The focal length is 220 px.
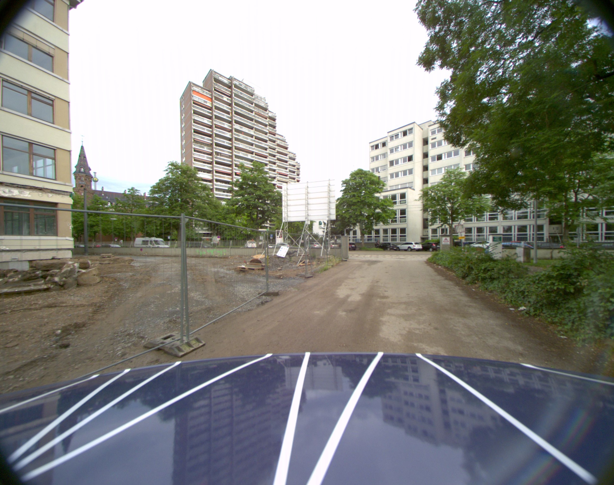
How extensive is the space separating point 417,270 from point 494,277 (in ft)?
18.5

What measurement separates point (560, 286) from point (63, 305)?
36.8 feet

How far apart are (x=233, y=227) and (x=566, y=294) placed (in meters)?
49.0

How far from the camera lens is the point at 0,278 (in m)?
7.18

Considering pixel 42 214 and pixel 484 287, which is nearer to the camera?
pixel 484 287

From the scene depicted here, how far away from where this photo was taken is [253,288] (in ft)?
27.6

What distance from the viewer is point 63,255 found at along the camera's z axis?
54.6 ft

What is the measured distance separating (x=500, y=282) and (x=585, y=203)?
3822 cm

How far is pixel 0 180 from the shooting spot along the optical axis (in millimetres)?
13890

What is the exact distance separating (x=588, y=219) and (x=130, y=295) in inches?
2236

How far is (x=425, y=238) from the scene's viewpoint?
46.8 meters

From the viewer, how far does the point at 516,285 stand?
5322 mm

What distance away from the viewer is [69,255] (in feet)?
55.7

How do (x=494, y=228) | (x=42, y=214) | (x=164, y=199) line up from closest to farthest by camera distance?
1. (x=42, y=214)
2. (x=164, y=199)
3. (x=494, y=228)

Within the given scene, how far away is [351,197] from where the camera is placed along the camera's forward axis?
36578mm

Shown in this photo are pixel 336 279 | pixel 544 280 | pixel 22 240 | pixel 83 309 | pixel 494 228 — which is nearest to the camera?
pixel 544 280

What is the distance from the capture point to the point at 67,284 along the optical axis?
7.16 meters

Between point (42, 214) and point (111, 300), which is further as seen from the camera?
point (42, 214)

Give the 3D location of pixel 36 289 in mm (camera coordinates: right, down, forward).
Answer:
(-8616, 1412, 6843)

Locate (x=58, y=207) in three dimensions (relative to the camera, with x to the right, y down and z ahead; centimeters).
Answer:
(-1913, -287, 1649)

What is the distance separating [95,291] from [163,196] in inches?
986

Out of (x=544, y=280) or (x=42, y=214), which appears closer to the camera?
(x=544, y=280)

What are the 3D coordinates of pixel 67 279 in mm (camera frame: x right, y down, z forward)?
(-8053, 1143, 7218)
